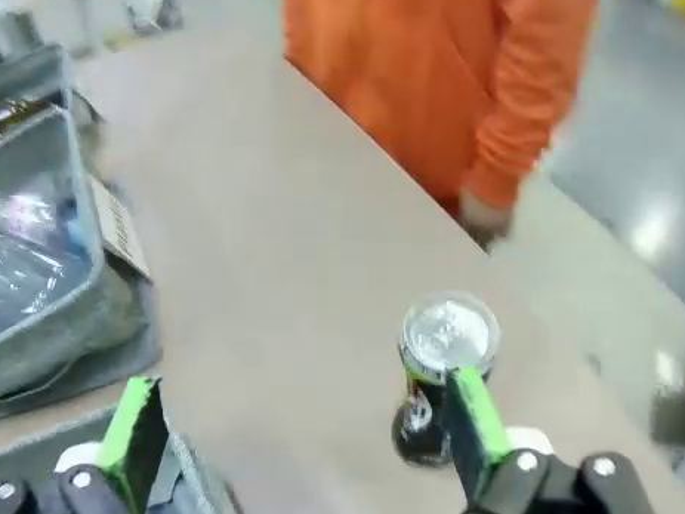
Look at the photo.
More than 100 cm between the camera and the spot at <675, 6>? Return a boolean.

True

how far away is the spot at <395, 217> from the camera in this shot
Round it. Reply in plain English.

Somewhere near 54 cm.

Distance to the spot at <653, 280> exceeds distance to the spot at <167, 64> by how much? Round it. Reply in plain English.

The gap is 71 cm.

